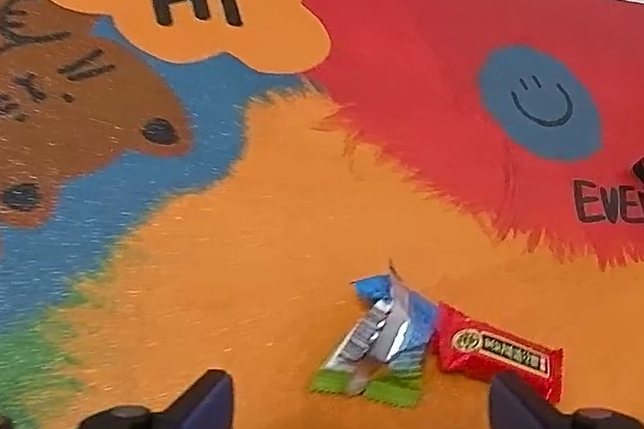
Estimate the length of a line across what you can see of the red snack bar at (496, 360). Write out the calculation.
Physical span ≈ 2.4 cm
Endpoints: (489, 380), (507, 332)
Span in the image = √((507 − 489)² + (380 − 332)²) = 51 px
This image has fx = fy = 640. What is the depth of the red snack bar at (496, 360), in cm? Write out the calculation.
Distance from the camera = focal length × physical span / span in the image = 640 × 2.4 / 51 = 30.1 cm
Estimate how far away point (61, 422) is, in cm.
22.6
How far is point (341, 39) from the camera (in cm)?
36.1
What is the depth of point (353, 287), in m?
0.27
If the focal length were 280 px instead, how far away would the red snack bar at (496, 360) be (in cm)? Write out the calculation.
Distance from the camera = focal length × physical span / span in the image = 280 × 2.4 / 51 = 13.2 cm
